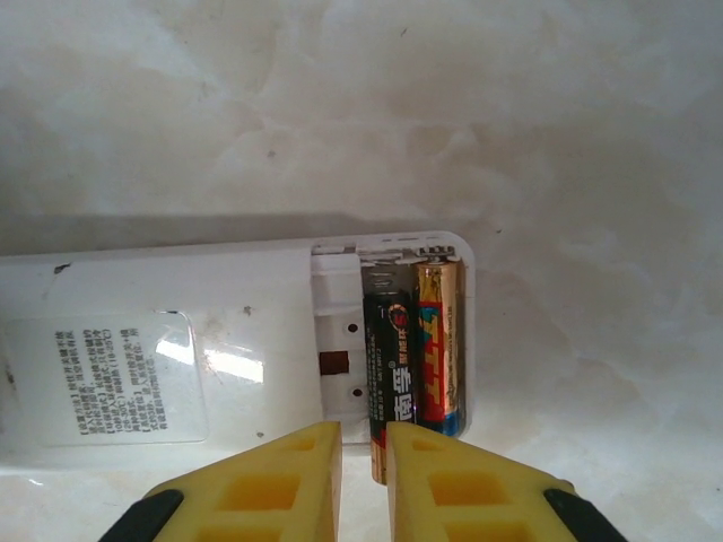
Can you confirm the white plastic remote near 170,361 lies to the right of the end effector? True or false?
false
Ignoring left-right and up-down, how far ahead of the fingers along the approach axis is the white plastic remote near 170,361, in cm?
1 cm
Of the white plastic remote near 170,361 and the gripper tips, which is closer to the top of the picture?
the white plastic remote near 170,361
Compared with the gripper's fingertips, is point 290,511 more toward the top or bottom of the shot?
bottom
